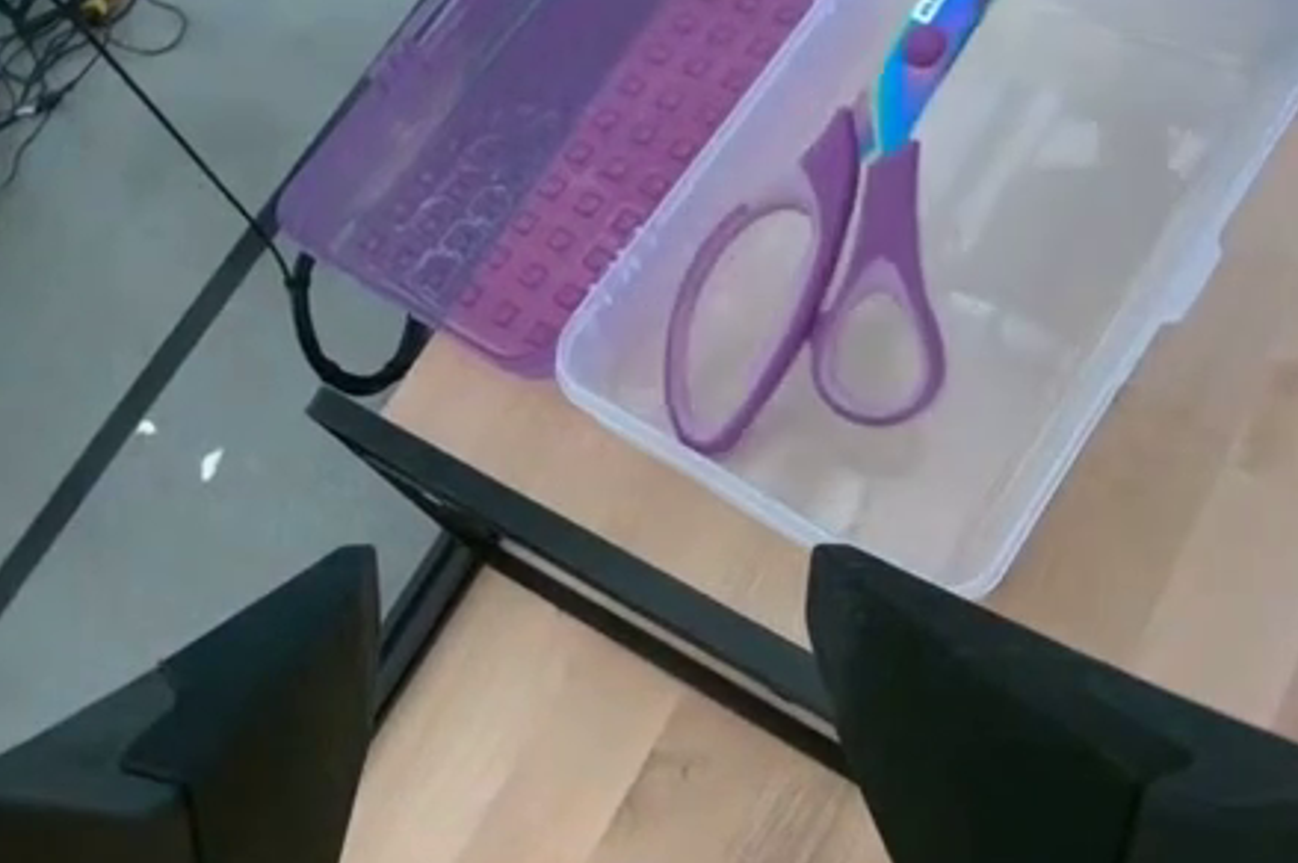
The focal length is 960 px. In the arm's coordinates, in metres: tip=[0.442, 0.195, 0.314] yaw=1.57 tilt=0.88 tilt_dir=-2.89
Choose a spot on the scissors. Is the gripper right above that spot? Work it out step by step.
Scissors: at (838, 294)
Going straight down, the gripper lands at: (779, 840)
Gap right in the image ≈ 0.046 m
Gap up in the image ≈ 0.135 m
Image right, in the arm's axes = (cos(yaw), sin(yaw)) = (cos(1.57), sin(1.57)) = (0.001, 1.000)
Image up, in the arm's axes = (-sin(yaw), cos(yaw)) = (-1.000, 0.001)
Move = gap right * image right + gap up * image up = 0.046 * (0.001, 1.000) + 0.135 * (-1.000, 0.001) = (-0.135, 0.046) m
Goal = tip + move = (0.442, 0.195) + (-0.135, 0.046) = (0.307, 0.241) m
Distance to move = sqrt((-0.135)^2 + 0.046^2) = 0.143 m
Lined up (within 0.02 m)? 0.143 >= 0.02, so no
